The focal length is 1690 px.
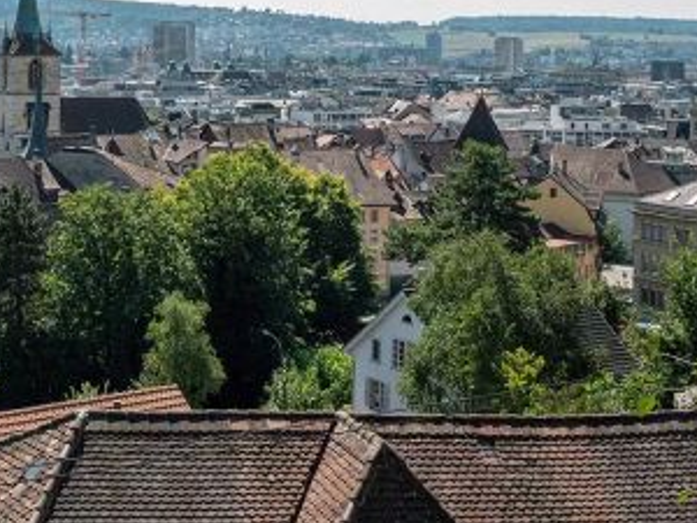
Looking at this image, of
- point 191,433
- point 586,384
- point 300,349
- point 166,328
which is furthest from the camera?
point 300,349

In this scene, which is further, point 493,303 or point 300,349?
point 300,349

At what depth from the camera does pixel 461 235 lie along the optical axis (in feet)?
184

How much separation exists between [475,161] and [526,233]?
10.5ft

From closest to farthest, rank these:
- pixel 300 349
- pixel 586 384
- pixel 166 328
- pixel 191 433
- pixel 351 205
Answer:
1. pixel 191 433
2. pixel 586 384
3. pixel 166 328
4. pixel 300 349
5. pixel 351 205

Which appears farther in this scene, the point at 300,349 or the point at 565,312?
the point at 300,349

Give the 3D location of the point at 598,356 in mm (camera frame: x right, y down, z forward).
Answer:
(5628, 2150, 39815)

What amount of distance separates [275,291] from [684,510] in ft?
119

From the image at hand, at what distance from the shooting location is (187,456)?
17.3m

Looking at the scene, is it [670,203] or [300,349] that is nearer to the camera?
[300,349]

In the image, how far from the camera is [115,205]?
5010 cm

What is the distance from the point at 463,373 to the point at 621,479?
1979cm

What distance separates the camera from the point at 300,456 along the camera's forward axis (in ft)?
57.7

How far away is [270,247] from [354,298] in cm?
971

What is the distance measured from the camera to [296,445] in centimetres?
1772

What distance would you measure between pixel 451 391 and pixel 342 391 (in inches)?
394

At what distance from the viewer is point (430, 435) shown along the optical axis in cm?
1795

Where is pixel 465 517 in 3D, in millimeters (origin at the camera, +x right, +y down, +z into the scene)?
(1132, 2517, 17141)

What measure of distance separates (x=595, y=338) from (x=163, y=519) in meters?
25.1

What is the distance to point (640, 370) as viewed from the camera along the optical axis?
35.7 m

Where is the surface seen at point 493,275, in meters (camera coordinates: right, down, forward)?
(3.23, 0.30, 38.96)

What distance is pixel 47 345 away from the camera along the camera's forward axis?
162 ft

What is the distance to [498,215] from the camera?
60.7 meters
